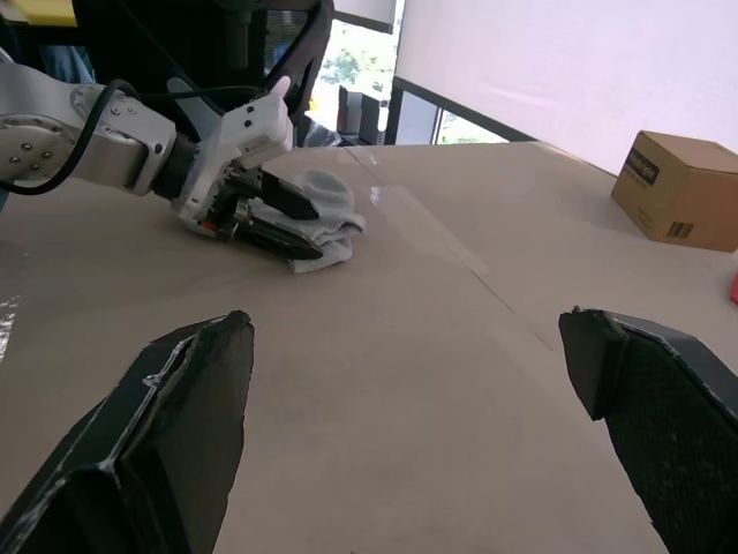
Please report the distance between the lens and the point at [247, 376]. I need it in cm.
9.8
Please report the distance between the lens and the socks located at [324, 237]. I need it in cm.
41.2
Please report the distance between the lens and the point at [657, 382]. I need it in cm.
7.2
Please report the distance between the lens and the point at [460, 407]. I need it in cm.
27.5
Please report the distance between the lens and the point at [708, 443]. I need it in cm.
6.2
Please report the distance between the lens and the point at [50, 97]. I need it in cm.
29.0
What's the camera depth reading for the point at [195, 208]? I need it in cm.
34.9
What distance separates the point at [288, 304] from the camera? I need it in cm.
34.1
